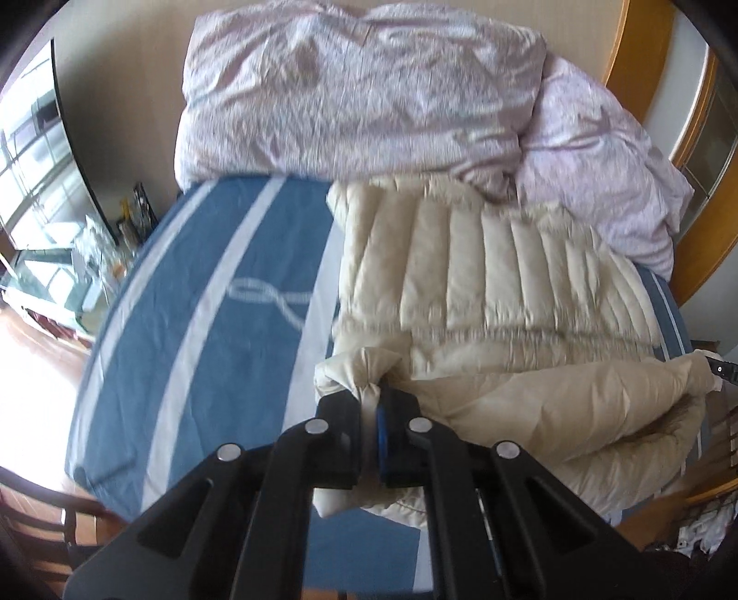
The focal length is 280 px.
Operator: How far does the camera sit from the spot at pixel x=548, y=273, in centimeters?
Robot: 29.3
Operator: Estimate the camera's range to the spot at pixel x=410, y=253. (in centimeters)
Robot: 29.2
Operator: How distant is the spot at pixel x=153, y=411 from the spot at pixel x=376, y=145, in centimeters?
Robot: 46.3
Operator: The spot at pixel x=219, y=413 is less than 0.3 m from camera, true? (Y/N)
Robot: Y
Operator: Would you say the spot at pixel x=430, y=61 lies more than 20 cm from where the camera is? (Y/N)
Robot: Y
